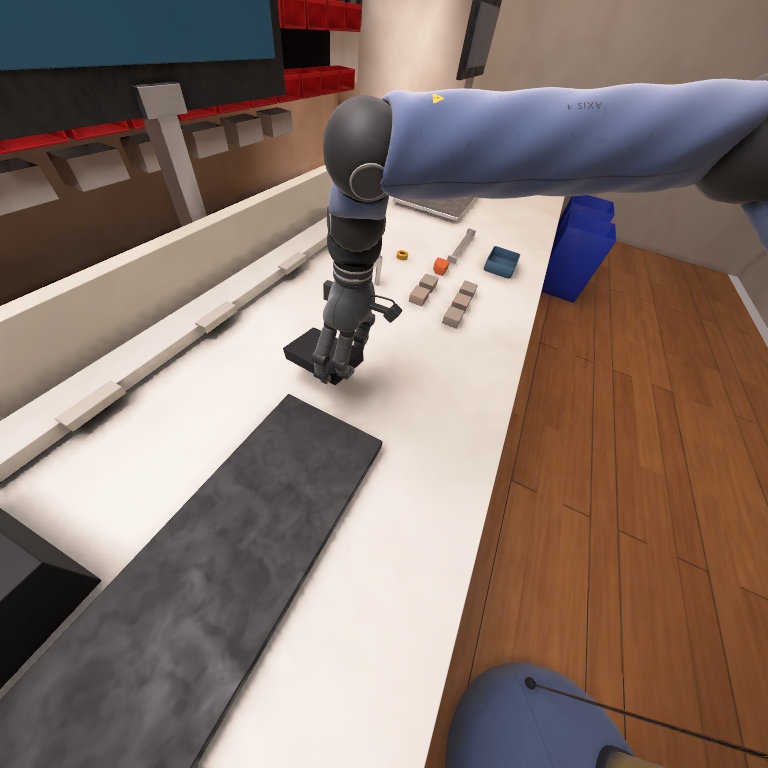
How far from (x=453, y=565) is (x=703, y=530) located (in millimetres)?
1838

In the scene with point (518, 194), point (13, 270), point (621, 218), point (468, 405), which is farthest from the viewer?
point (621, 218)

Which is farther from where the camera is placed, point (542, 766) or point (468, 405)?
point (542, 766)

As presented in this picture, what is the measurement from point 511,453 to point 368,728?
4.921ft

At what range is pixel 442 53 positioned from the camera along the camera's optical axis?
3.317 m

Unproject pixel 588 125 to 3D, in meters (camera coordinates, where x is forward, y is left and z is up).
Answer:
(0.295, -0.189, 0.239)

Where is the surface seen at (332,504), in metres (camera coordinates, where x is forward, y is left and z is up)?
(0.521, 0.084, -0.197)

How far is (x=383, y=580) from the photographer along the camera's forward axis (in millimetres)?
483

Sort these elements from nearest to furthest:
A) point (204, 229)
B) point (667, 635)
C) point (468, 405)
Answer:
point (468, 405) < point (204, 229) < point (667, 635)

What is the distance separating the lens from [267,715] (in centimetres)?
38.0

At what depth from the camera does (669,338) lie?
2.578 metres

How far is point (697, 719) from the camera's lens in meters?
1.105

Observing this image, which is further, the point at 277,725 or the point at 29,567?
the point at 277,725

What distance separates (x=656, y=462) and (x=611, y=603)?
34.98 inches

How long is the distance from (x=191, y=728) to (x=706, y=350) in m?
3.589

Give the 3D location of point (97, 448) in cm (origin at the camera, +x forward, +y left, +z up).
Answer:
(56.0, 50.4, -11.3)

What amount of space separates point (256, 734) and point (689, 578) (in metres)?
1.872

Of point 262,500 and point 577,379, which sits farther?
point 577,379

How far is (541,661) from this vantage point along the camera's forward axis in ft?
3.797

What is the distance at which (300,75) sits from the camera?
2042mm

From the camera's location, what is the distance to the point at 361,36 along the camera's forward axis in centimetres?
350.1

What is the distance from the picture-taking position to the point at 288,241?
39.92 inches

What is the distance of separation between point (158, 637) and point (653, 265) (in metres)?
4.678
